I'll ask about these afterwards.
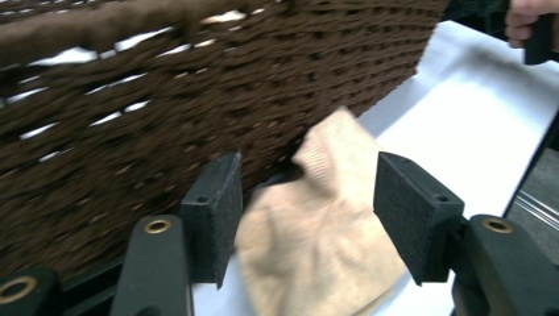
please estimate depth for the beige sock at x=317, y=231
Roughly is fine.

16 cm

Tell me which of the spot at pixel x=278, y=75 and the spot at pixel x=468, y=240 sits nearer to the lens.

the spot at pixel x=468, y=240

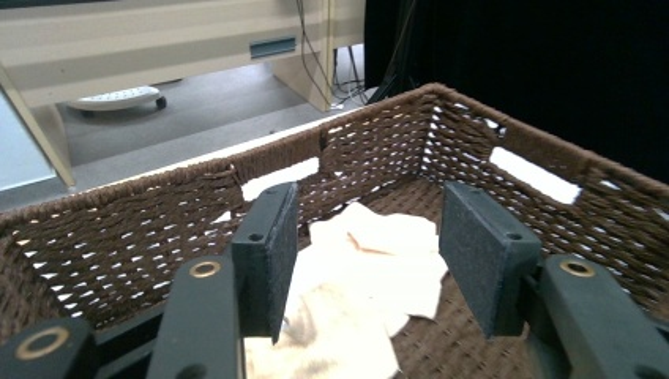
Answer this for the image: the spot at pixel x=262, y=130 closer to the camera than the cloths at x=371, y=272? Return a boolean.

false

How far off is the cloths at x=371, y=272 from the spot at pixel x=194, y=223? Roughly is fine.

15 cm

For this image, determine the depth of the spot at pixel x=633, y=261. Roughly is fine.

26 cm

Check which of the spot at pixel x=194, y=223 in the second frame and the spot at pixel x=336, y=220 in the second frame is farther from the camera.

the spot at pixel x=336, y=220 in the second frame

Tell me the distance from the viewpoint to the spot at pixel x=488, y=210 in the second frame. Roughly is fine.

9 cm

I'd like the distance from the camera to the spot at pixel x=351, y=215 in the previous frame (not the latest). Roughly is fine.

17 cm

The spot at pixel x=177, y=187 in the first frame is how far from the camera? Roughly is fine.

13 cm

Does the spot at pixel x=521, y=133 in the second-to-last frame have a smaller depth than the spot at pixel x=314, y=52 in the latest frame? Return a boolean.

true

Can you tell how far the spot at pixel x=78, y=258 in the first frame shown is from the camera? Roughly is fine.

11 cm

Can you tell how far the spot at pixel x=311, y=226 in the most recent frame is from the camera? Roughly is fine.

34 cm

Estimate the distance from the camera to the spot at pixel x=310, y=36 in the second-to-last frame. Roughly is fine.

13 cm

